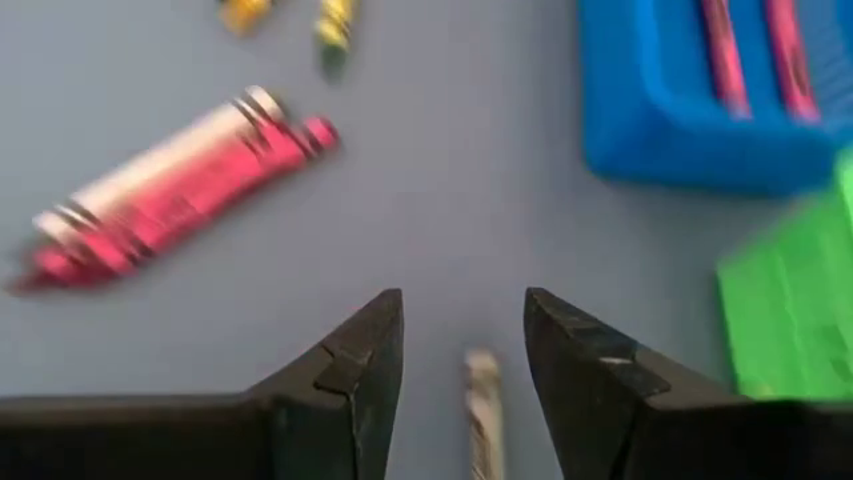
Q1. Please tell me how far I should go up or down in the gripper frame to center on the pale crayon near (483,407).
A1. It's 0.036 metres down.

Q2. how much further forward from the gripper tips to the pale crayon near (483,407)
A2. Estimated 0.006 metres.

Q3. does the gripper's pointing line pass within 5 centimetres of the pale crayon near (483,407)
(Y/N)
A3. Y

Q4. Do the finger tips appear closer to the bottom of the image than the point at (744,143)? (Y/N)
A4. Y.

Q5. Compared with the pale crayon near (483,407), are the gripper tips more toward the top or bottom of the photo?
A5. The gripper tips are nearer the top of the photo than the pale crayon near (483,407).

